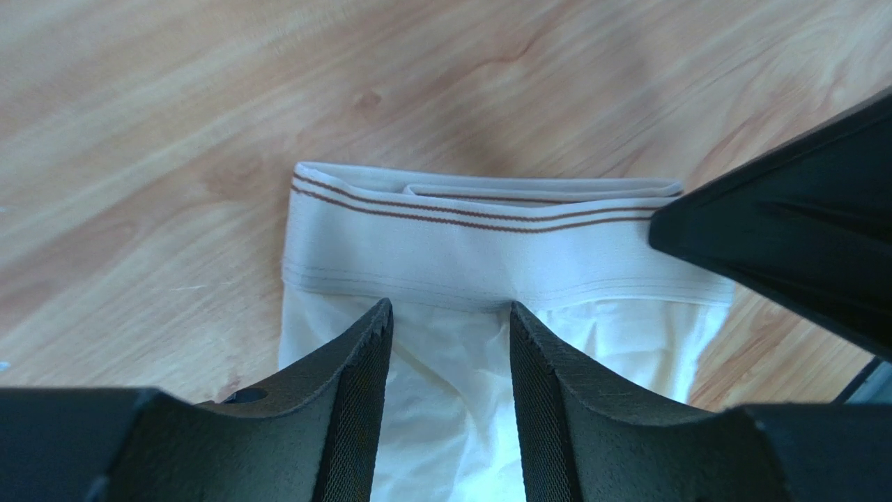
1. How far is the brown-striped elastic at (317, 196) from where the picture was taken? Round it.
14 cm.
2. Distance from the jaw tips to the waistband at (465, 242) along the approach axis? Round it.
2 cm.
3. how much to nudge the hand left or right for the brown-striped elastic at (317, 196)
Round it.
4 cm left.
